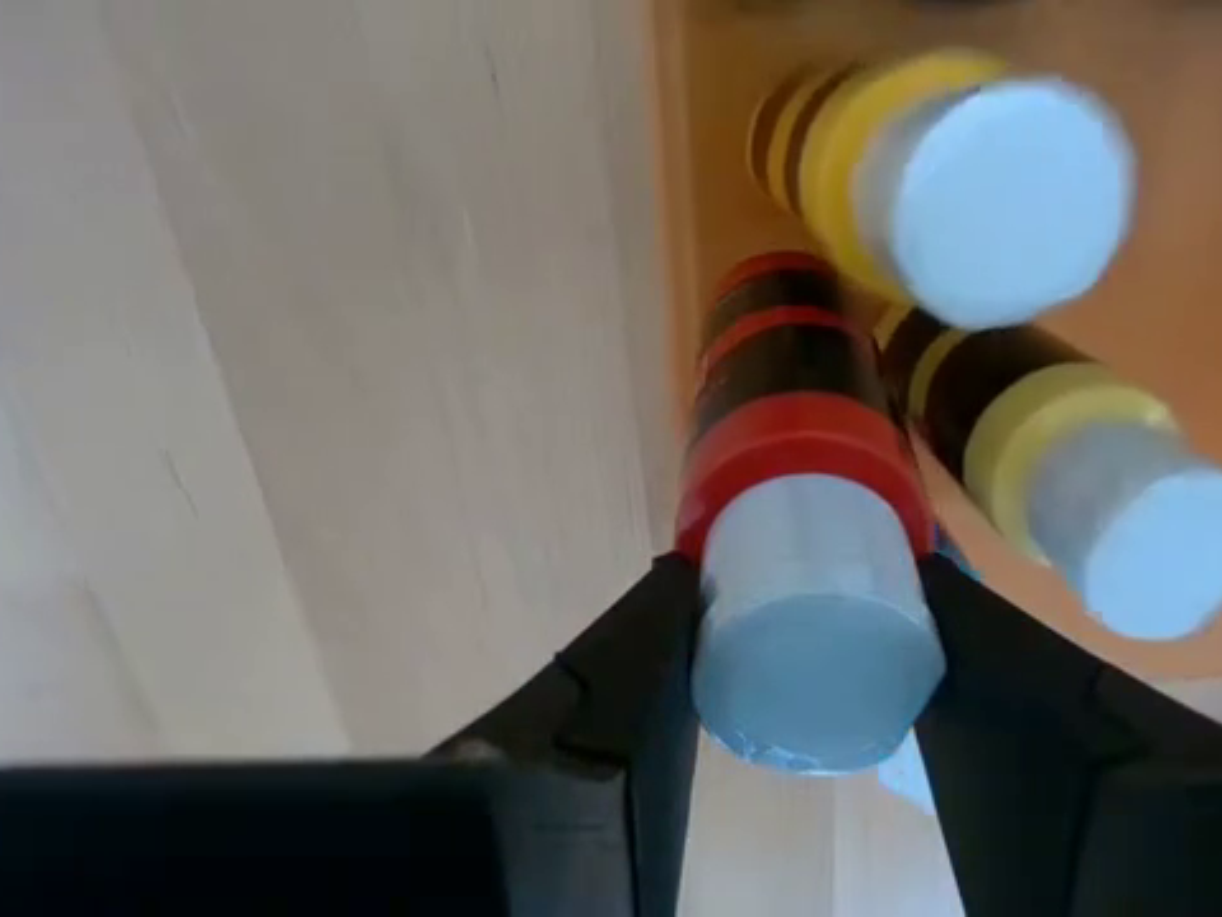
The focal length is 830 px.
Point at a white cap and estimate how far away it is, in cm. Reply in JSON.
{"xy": [818, 671], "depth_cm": 8.7}
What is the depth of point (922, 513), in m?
0.104
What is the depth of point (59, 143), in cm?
16.5
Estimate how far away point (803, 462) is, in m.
0.102
